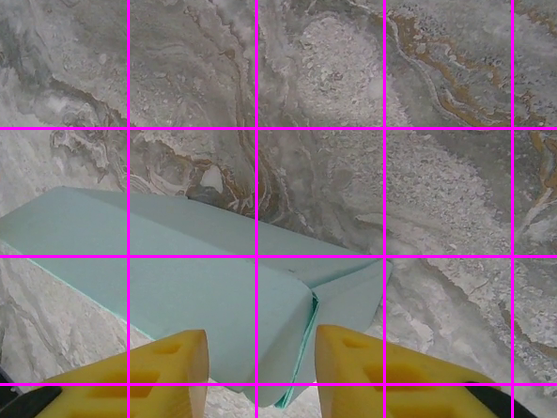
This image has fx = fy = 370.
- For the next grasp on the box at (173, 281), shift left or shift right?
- Left.
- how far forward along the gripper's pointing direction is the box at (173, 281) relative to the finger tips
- Approximately 1.4 inches.
